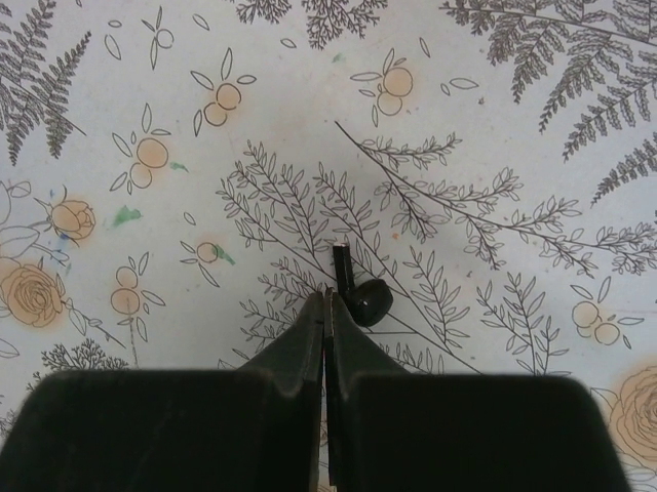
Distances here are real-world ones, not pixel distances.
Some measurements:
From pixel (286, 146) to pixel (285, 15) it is 45 mm.
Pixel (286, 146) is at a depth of 146 mm.
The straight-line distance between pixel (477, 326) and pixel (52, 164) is 176 mm.
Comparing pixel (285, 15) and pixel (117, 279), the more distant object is pixel (117, 279).
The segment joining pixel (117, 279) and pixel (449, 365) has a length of 135 mm.
